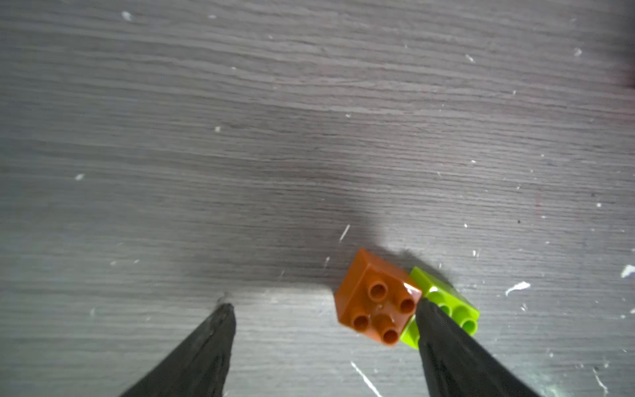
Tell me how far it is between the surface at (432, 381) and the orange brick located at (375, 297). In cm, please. Around 3.4 cm
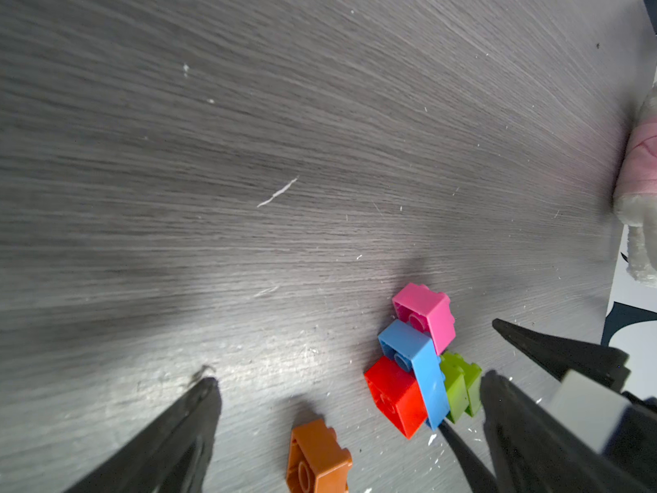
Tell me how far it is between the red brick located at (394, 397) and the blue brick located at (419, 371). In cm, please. Around 2.0 cm
